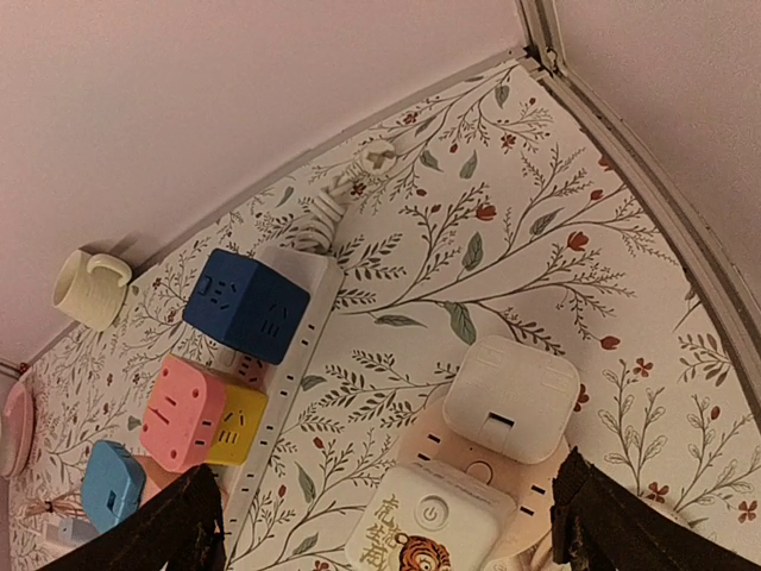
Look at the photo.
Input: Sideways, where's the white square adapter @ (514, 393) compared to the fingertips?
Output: 6.6 cm right.
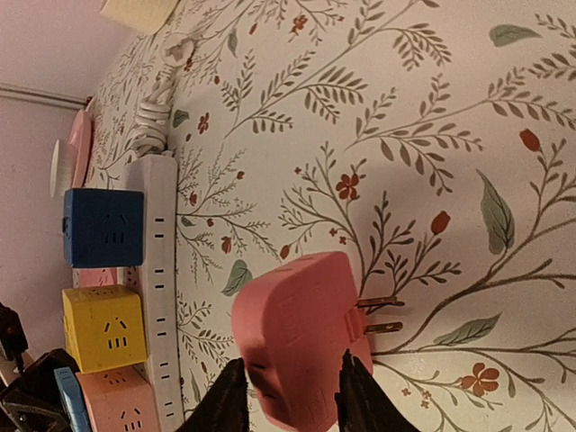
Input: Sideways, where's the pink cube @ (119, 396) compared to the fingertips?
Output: 14.2 cm left.
